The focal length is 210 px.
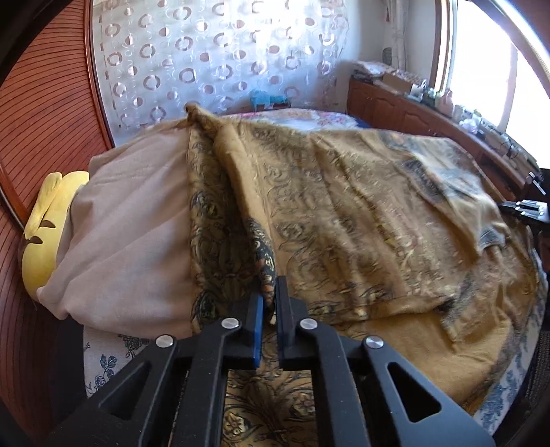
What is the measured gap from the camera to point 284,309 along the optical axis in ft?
0.287

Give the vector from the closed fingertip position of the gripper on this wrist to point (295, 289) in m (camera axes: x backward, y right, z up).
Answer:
(-0.010, 0.017, -0.004)

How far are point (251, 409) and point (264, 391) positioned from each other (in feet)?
0.046

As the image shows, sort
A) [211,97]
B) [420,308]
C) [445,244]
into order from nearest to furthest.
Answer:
[420,308] → [445,244] → [211,97]

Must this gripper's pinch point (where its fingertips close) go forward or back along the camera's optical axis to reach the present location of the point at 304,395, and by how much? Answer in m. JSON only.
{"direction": "back", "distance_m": 0.039}

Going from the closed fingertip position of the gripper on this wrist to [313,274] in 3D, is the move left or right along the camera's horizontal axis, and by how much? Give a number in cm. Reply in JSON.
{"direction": "right", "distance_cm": 3.1}

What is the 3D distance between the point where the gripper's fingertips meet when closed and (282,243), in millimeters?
44

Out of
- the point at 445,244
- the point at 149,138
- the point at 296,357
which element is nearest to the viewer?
the point at 296,357

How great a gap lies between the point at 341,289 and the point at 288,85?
6.794 feet

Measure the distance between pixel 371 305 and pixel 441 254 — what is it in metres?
0.102

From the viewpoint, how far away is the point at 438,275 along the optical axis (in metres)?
0.140

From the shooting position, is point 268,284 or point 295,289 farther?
point 295,289

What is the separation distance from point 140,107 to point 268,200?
79.63 inches

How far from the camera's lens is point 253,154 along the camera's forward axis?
0.716 feet

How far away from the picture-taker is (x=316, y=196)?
0.203 meters

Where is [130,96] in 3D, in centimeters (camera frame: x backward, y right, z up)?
(-128.9, -125.3, 121.7)

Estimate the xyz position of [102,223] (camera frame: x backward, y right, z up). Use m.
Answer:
(-0.131, -0.134, 0.007)

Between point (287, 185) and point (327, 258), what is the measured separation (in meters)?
0.088

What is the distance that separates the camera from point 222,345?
0.064 meters

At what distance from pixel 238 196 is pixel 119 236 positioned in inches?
3.69

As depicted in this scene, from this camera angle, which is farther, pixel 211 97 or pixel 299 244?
pixel 211 97

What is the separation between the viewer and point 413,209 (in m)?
0.191

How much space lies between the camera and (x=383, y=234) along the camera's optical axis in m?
0.167

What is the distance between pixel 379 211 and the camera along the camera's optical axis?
184 mm

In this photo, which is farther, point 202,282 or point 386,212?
point 386,212

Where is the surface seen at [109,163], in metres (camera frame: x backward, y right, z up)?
(-0.181, -0.184, 0.078)

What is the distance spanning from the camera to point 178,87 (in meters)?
1.409
